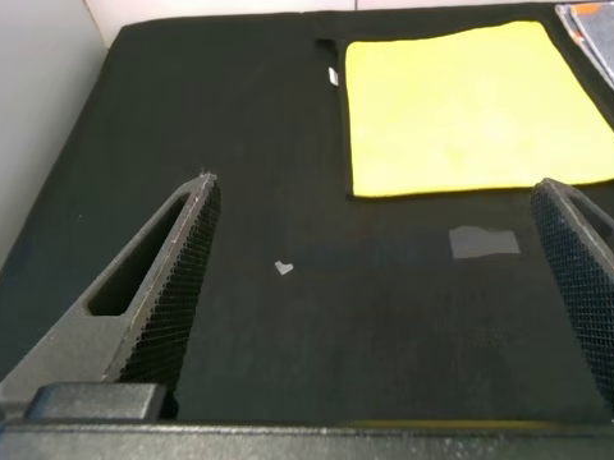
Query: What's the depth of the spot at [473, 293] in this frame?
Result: 0.321 m
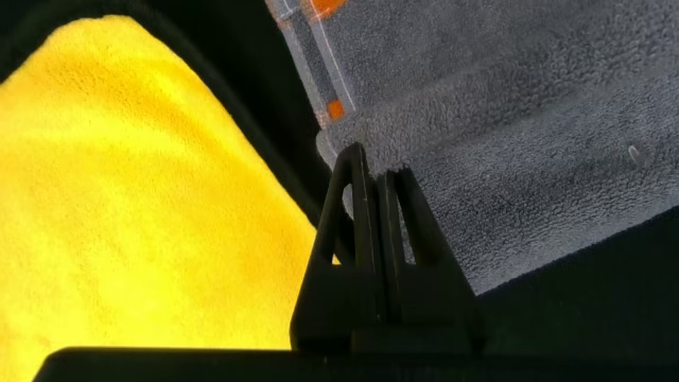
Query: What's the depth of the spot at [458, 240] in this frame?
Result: 0.163 m
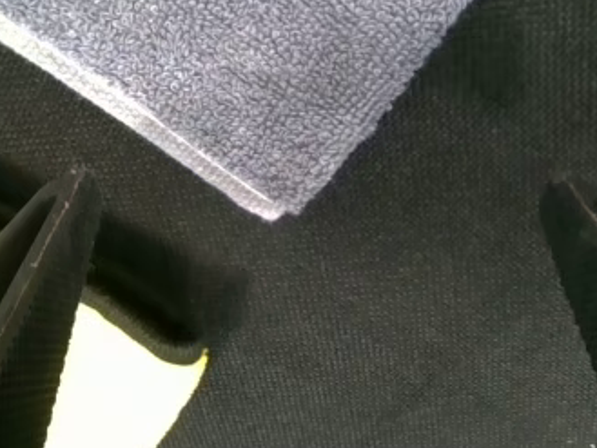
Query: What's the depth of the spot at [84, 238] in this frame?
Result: 0.112 m
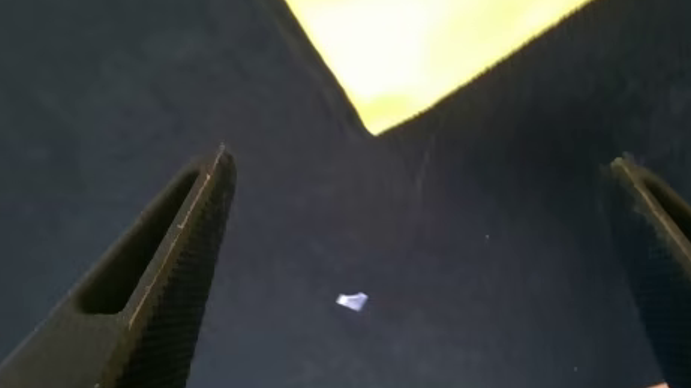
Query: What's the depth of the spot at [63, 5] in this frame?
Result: 0.212 m
